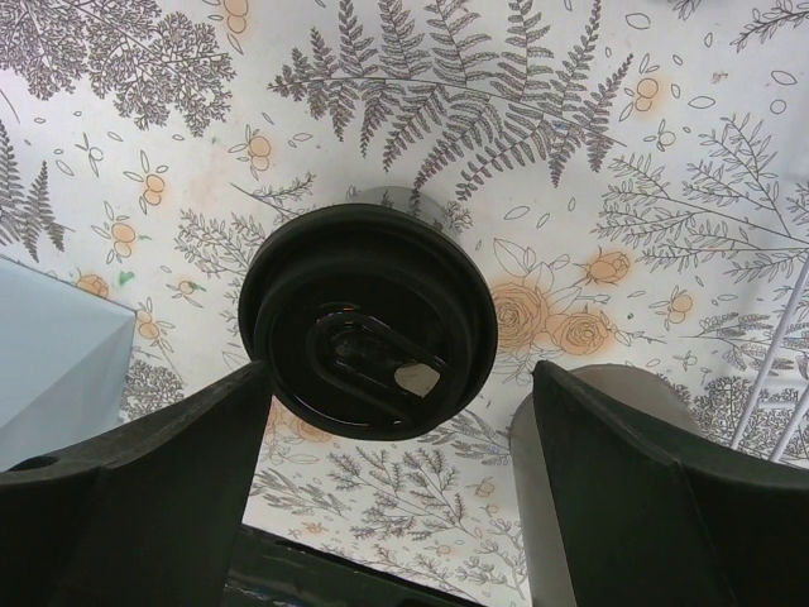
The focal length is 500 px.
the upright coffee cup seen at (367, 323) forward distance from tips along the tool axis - 1.5cm
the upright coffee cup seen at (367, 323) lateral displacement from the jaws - left by 1.0cm
